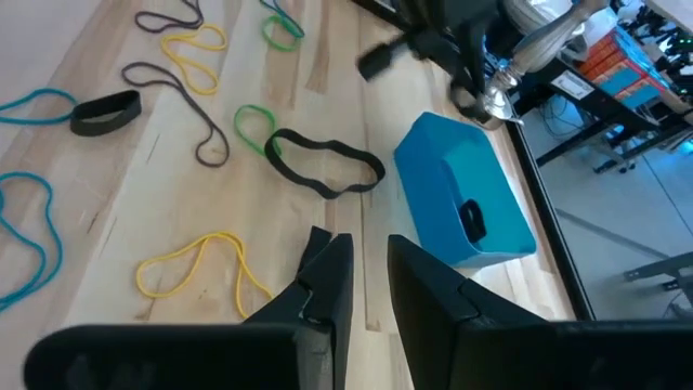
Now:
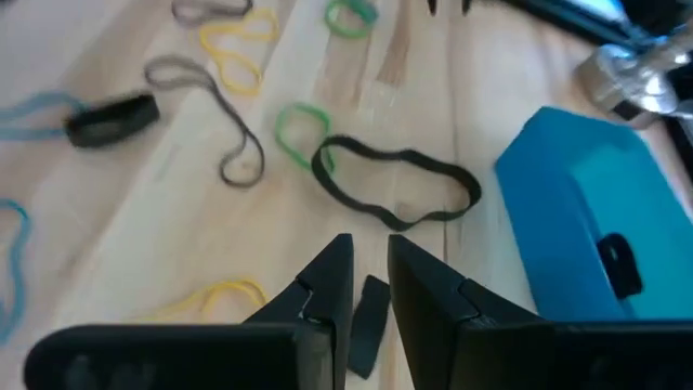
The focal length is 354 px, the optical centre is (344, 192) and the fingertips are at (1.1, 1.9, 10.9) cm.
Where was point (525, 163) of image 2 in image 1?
[414, 151]
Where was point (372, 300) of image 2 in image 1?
[316, 243]
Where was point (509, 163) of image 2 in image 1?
[403, 151]
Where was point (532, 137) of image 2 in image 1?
[418, 134]
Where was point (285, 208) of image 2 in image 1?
[247, 182]
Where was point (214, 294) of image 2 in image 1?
[205, 243]
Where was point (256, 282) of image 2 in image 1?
[235, 235]
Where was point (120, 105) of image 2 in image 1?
[116, 98]
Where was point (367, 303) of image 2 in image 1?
[313, 245]
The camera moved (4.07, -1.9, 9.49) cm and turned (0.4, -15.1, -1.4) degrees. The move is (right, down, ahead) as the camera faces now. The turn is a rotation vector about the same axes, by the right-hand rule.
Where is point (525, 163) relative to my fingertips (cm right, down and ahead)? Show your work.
Same point in image 1: (414, 151)
Lens distortion: small
With the camera's turn undone = (414, 151) rotated by (-0.4, 15.1, 1.4) degrees = (520, 153)
Shift in y = 153 - 163 = -10 px
Pixels from centre = 153 - 192 = -39 px
Depth = (focal length * move down - pixels from centre * move ahead) / shift = (354 * (-1.9) - (-39) * 9.49) / (-10) = (-672.6 - (-370.11)) / (-10) = -302.49 / (-10) = 30.2 cm
Right of the camera ~ 15.6 cm
Down from the camera ~ -2.6 cm
From the fingertips = (right, down, depth) - fingertips = (15.6, -2.6, 30.2) - (1.1, 1.9, 10.9) = (14.5, -4.5, 19.3) cm
Between the fingers? no
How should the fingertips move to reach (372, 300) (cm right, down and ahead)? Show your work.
Same point in image 1: (316, 243)
Lens distortion: small
With the camera's turn undone = (316, 243) rotated by (-0.4, 15.1, 1.4) degrees = (409, 247)
Shift in y = 247 - 300 = -53 px
Pixels from centre = 247 - 192 = 55 px
Depth = (focal length * move down - pixels from centre * move ahead) / shift = (354 * (-1.9) - 55 * 9.49) / (-53) = (-672.6 - 521.95) / (-53) = -1194.55 / (-53) = 22.5 cm
Right of the camera = (x - centre x) * depth / focal length = (372 - 344) * 22.5 / 354 = 1.8 cm
Down from the camera = (y - centre y) * depth / focal length = (300 - 192) * 22.5 / 354 = 6.9 cm
From the fingertips = (right, down, depth) - fingertips = (1.8, 6.9, 22.5) - (1.1, 1.9, 10.9) = (0.7, 5.0, 11.6) cm
Between the fingers? no
